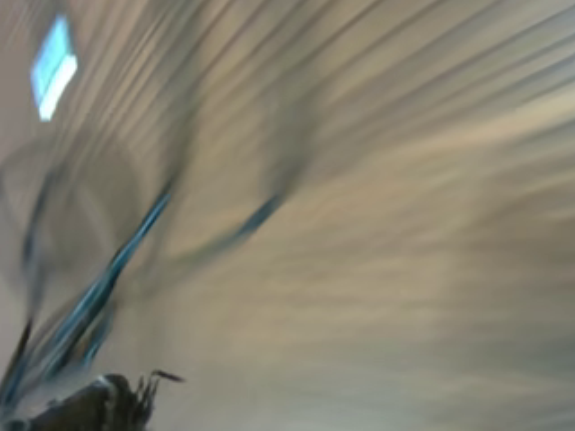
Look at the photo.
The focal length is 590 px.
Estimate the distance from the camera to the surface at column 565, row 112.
11.7 centimeters
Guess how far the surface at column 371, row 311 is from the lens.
18.8 centimeters
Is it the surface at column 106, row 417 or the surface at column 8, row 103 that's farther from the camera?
the surface at column 8, row 103
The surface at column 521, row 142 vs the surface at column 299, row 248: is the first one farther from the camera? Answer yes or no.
no
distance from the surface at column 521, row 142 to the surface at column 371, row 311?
8.2 centimeters
